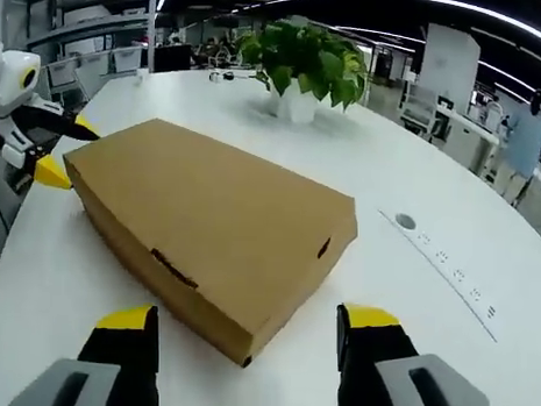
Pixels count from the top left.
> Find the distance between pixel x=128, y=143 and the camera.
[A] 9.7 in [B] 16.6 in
[A]
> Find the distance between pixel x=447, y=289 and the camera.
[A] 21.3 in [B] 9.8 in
[B]
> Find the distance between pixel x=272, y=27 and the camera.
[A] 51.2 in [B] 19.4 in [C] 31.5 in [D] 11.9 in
[B]
